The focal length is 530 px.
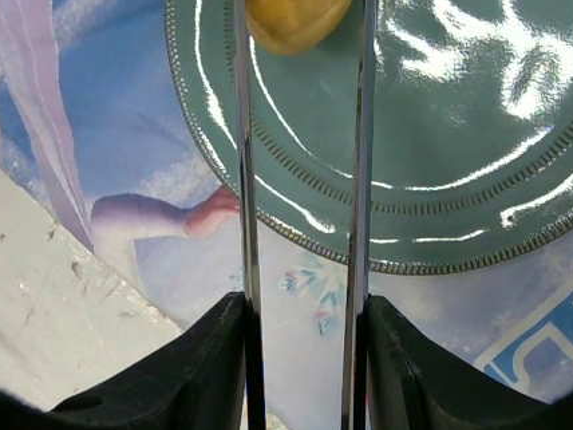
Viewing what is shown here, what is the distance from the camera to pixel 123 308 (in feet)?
1.005

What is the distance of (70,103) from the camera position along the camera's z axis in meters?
0.287

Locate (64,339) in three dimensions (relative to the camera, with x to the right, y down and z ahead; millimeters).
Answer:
(-136, 76, 325)

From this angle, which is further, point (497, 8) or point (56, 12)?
point (56, 12)

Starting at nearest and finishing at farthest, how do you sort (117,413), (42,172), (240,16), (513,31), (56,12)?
(117,413)
(513,31)
(240,16)
(56,12)
(42,172)

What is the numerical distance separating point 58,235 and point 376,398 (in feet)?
0.819

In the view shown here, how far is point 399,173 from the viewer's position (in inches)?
9.35

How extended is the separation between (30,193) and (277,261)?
151 mm

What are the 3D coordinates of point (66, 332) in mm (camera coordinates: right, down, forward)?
(-134, 72, 323)

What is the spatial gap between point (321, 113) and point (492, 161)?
0.078 m

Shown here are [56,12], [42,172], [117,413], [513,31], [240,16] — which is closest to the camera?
[117,413]

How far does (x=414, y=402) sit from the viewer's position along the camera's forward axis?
74 millimetres

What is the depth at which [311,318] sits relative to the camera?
27.2 centimetres

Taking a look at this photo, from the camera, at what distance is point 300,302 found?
0.894 feet

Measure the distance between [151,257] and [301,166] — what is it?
10.2 centimetres

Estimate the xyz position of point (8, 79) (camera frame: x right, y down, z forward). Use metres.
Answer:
(-0.152, -0.074, 0.295)

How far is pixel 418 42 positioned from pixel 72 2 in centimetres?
17.7

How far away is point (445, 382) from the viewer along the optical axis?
0.081 metres

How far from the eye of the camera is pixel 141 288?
29.8 centimetres

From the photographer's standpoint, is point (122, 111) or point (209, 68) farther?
point (122, 111)

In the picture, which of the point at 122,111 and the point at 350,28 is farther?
the point at 122,111

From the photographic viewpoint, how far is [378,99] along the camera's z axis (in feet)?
0.772

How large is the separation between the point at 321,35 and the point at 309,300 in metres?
0.131
